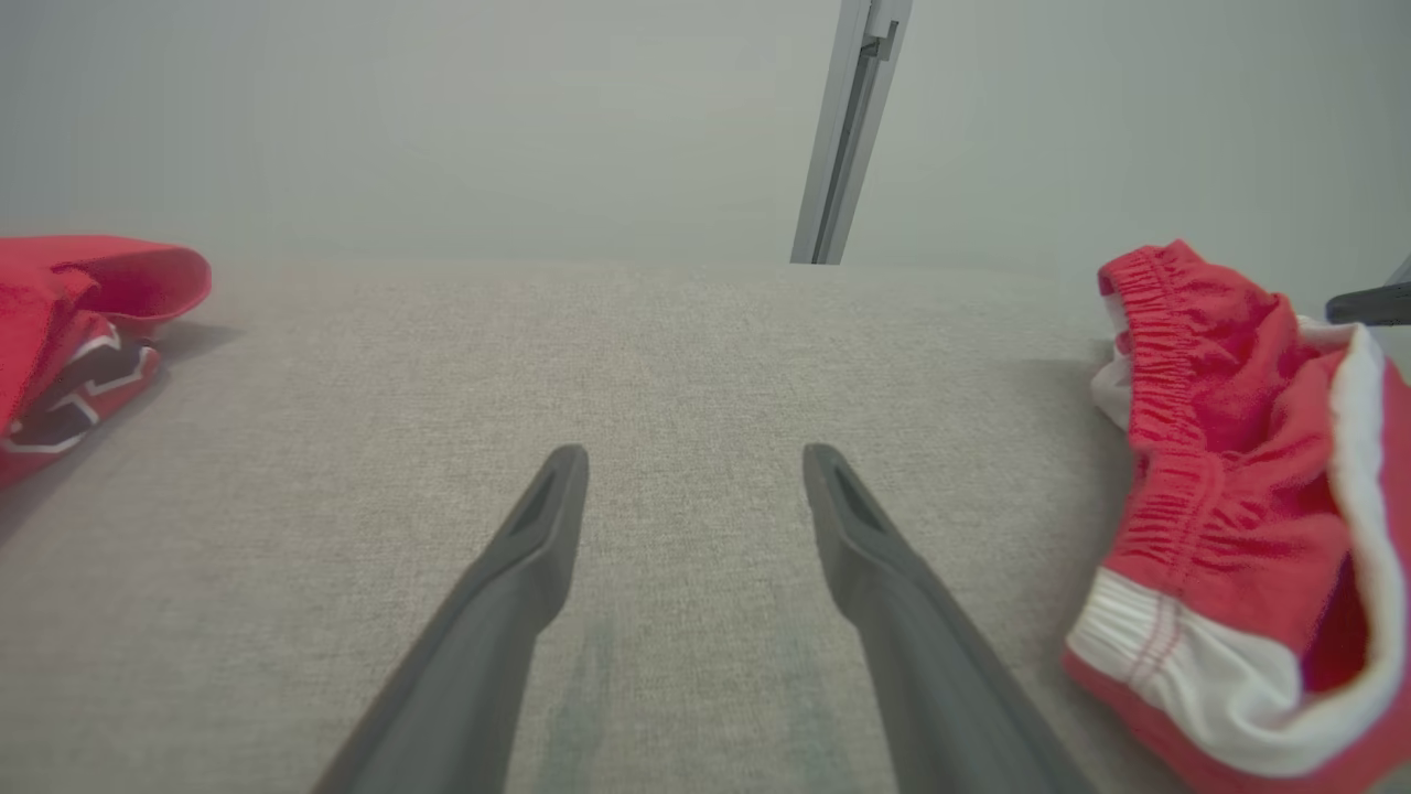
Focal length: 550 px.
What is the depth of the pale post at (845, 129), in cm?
63.4
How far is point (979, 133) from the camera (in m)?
0.613
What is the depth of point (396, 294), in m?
0.276
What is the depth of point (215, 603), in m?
0.131
